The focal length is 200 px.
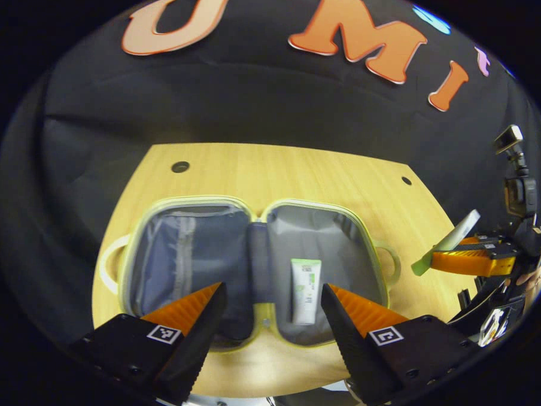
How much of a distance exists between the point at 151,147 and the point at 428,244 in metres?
1.057

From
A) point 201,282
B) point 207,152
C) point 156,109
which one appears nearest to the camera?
point 201,282

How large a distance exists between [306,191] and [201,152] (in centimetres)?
38.3

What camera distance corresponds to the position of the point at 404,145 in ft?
2.118

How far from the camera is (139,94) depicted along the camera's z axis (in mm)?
388

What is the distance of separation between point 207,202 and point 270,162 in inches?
12.86

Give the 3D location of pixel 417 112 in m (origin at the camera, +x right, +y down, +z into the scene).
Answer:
(0.568, -0.409, 0.500)

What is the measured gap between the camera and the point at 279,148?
69.3 centimetres

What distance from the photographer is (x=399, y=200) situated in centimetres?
61.2

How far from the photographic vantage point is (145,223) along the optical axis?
29.9 centimetres

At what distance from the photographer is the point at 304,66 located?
0.400m

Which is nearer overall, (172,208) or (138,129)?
(172,208)

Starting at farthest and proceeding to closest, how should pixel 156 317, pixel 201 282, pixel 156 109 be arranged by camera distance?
pixel 156 109
pixel 201 282
pixel 156 317

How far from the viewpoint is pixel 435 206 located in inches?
25.08

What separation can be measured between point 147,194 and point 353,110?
0.699 metres

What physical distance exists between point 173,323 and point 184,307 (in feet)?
0.068

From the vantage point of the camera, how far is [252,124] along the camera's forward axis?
0.557m

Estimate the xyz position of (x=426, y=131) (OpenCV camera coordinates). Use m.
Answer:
(0.684, -0.365, 0.575)

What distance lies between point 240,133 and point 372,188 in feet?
1.668

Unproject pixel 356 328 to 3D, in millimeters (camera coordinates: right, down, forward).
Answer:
(47, 78, 76)

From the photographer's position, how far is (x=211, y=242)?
1.140ft

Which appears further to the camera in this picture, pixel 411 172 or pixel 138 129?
pixel 411 172

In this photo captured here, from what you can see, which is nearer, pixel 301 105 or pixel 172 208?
pixel 172 208
